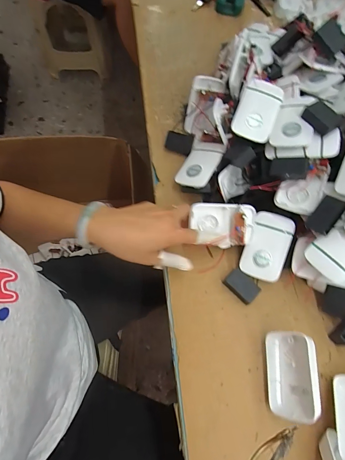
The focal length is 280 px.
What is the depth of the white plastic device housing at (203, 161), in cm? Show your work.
Opposite edges: (211, 142), (188, 187)
Actual size ≈ 8.4 cm
Size in pixels = √((211 − 188)² + (187 − 142)²) = 51 px
Depth = focal length × actual size ÷ size in pixels = 280 × 8.4 ÷ 51 = 46.1 cm
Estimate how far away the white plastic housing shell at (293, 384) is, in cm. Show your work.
Opposite edges: (290, 331), (296, 423)
Actual size ≈ 11.8 cm
Size in pixels = √((296 − 290)² + (423 − 331)²) = 92 px
Depth = focal length × actual size ÷ size in pixels = 280 × 11.8 ÷ 92 = 35.9 cm
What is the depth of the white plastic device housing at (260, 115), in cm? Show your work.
Opposite edges: (267, 81), (246, 139)
Actual size ≈ 9.3 cm
Size in pixels = √((267 − 246)² + (139 − 81)²) = 62 px
Depth = focal length × actual size ÷ size in pixels = 280 × 9.3 ÷ 62 = 42.0 cm
